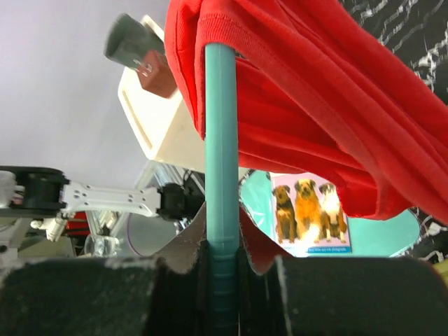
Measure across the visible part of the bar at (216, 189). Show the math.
Real span ~ 1.1 cm
Edge pixels: (205, 190), (237, 189)
Span in pixels = sqrt((237 - 205)**2 + (190 - 189)**2) = 32 px
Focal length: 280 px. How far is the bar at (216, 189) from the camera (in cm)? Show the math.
Distance from the camera = focal length * real span / span in pixels = 280 * 1.1 / 32 = 9.6 cm
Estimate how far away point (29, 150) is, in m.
0.738
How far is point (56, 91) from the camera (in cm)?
67.8
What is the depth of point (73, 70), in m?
0.668
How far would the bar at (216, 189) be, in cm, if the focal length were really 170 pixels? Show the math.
Distance from the camera = focal length * real span / span in pixels = 170 * 1.1 / 32 = 5.8 cm
